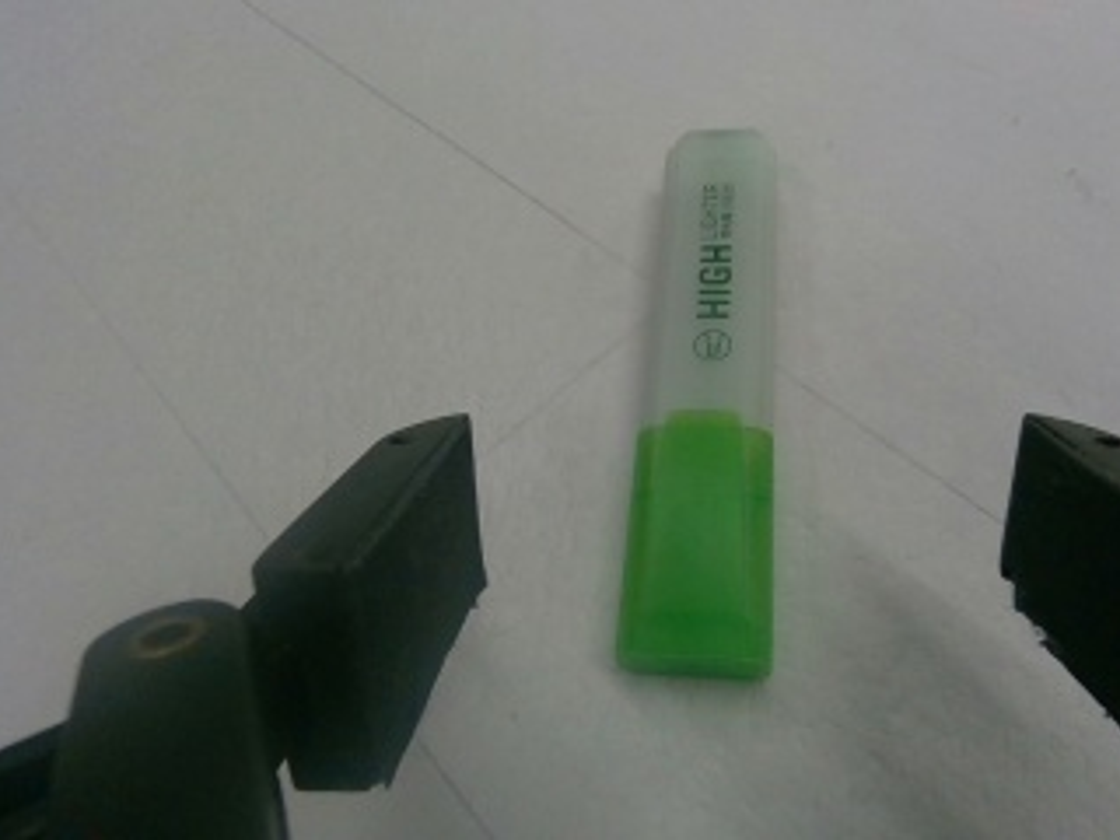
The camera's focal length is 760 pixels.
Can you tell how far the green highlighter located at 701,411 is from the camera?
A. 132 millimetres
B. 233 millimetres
A
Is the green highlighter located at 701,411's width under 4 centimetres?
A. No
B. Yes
B
